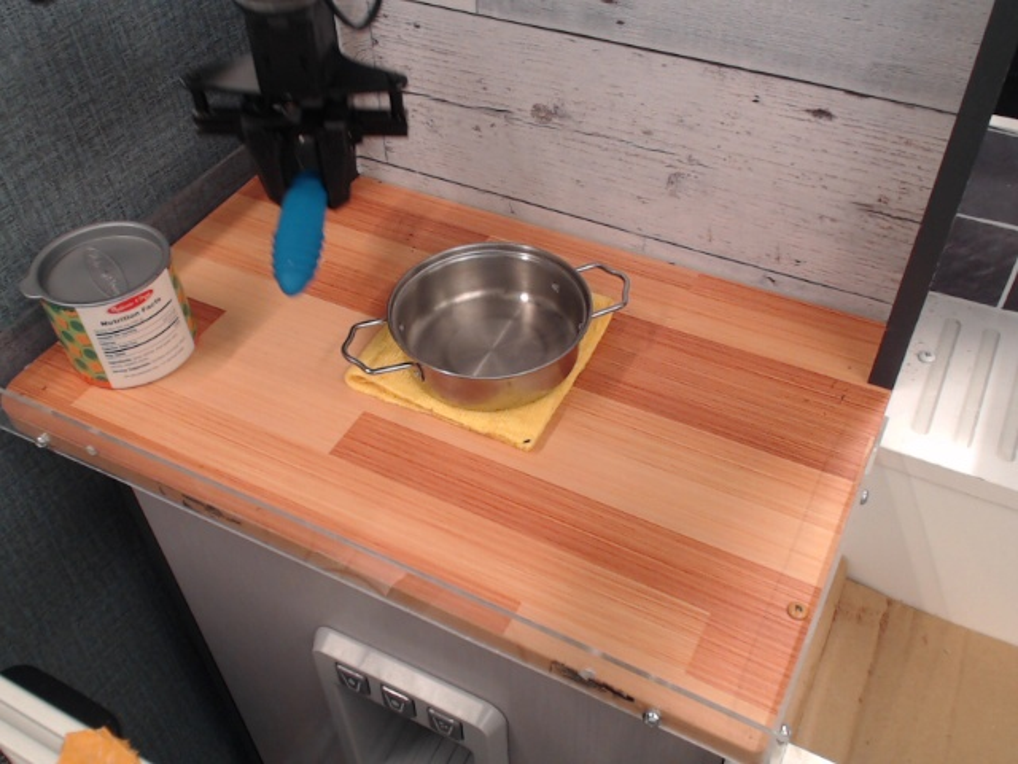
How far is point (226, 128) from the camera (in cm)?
45.7
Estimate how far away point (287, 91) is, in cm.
43.4
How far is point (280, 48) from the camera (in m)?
0.418
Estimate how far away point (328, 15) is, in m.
0.444
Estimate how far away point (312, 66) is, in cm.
42.4
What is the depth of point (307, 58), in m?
0.421
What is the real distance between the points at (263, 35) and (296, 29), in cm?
1.5
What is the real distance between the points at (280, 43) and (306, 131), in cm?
5.0
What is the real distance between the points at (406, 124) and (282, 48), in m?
0.066
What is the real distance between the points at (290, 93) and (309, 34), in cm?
3.2
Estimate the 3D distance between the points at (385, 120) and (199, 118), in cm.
8.7
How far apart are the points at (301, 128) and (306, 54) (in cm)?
4.4
